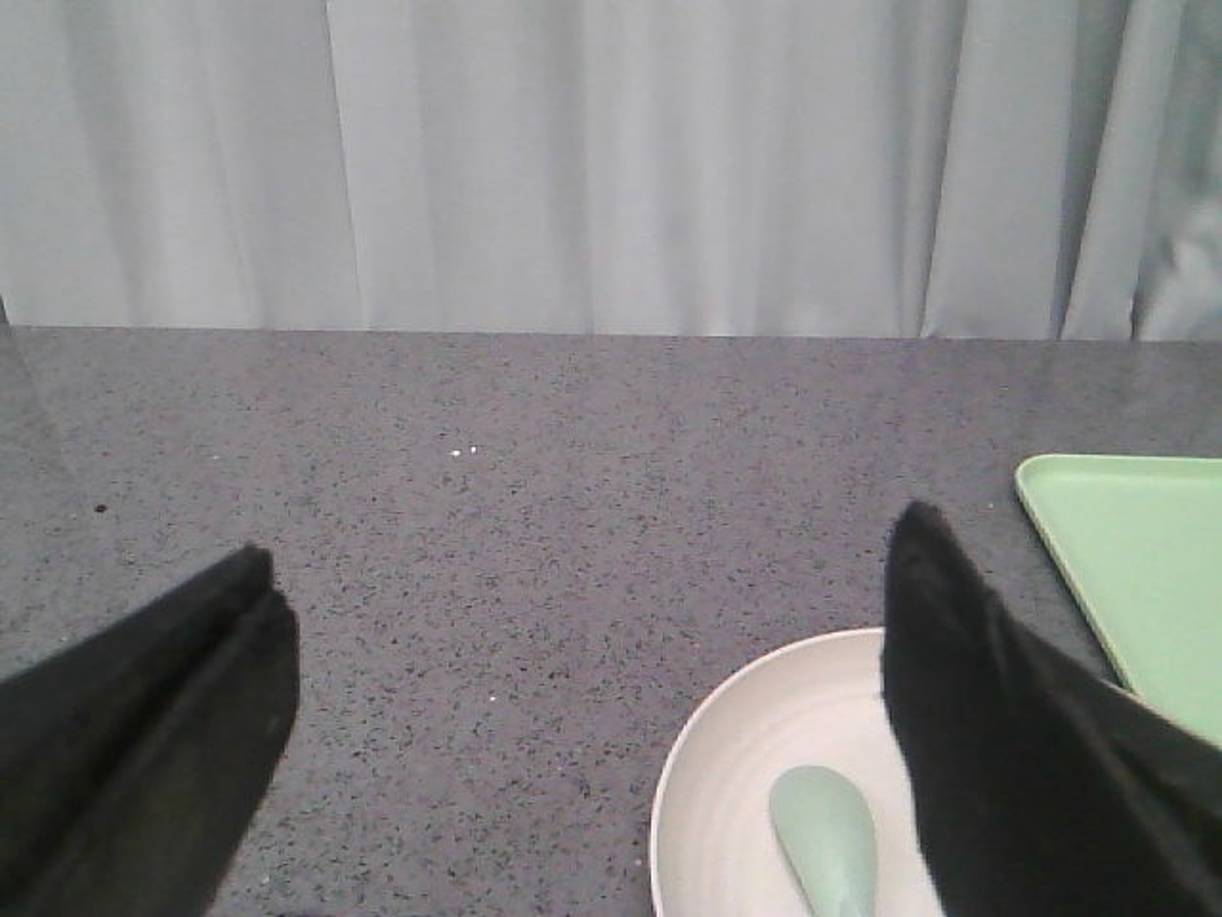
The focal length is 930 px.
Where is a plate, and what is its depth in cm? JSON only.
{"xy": [804, 705], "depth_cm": 40.1}
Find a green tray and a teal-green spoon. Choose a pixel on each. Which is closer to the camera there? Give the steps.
Green tray: pixel (1131, 526), depth ≈ 52.1 cm
Teal-green spoon: pixel (821, 812), depth ≈ 35.4 cm
Comparison: 35.4 < 52.1
Closer: teal-green spoon
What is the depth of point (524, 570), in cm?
49.4
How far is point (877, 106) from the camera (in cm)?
66.1
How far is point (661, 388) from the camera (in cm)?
67.1
